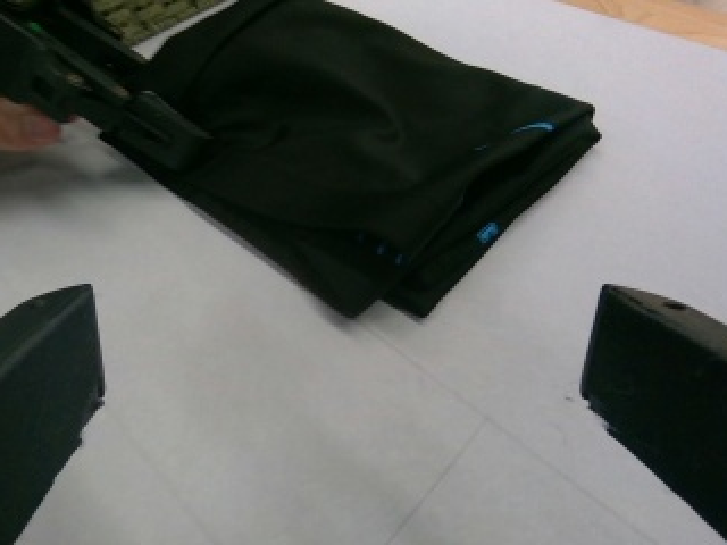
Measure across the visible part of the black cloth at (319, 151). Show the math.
Real size: about 19.2 cm
Endpoints: (142, 81), (507, 226)
Size in the image = sqrt((507 - 142)^2 + (226 - 81)^2) = 393 px
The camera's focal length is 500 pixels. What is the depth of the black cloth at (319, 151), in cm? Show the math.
Distance = focal length * real size / size in the image = 500 * 19.2 / 393 = 24.4 cm
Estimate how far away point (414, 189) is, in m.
0.19
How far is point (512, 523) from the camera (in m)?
0.15
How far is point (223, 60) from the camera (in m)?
0.25
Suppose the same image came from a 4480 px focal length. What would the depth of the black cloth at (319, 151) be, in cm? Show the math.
Distance = focal length * real size / size in the image = 4480 * 19.2 / 393 = 218.9 cm
